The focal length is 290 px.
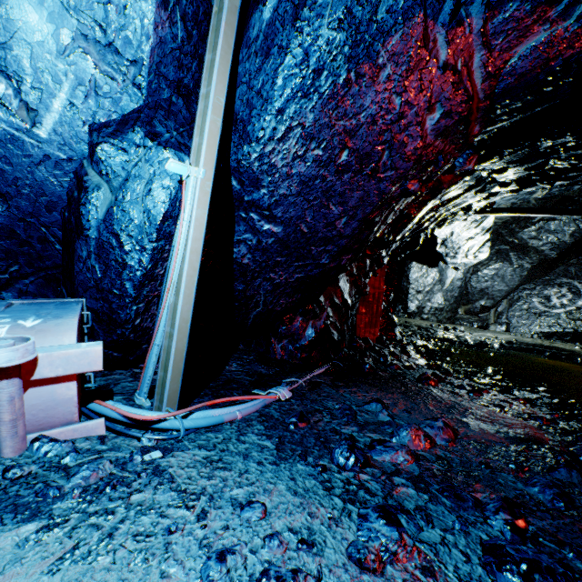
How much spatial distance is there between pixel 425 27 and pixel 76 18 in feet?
8.03

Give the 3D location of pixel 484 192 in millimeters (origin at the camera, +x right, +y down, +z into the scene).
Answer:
(3458, -1766, 5207)

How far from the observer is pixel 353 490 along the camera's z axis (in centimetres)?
171

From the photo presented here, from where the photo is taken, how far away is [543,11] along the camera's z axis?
6.35 ft

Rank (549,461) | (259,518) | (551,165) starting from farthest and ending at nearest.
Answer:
(551,165) > (549,461) > (259,518)

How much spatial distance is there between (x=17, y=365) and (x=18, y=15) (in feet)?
7.66

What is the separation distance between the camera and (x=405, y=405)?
10.8 ft

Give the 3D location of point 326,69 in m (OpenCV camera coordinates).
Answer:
(0.24, -1.55, 2.03)

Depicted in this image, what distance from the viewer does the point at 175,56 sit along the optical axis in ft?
8.04

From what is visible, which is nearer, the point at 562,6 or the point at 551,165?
the point at 562,6

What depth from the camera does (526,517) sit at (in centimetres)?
161

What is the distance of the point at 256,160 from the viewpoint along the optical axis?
2.46m

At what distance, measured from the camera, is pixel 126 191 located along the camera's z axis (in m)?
2.56

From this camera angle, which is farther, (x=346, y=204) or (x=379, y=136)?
(x=346, y=204)

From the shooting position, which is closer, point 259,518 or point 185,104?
point 259,518

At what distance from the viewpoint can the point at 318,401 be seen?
10.1 feet

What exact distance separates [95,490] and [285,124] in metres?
2.65

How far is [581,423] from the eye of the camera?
11.0ft

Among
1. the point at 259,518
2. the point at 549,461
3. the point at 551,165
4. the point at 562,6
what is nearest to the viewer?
the point at 259,518

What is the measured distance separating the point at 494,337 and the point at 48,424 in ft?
45.3

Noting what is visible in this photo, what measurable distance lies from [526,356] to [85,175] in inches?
469

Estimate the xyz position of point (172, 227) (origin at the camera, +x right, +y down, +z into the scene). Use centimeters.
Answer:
(-112, -60, 275)

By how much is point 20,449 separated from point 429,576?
7.39ft
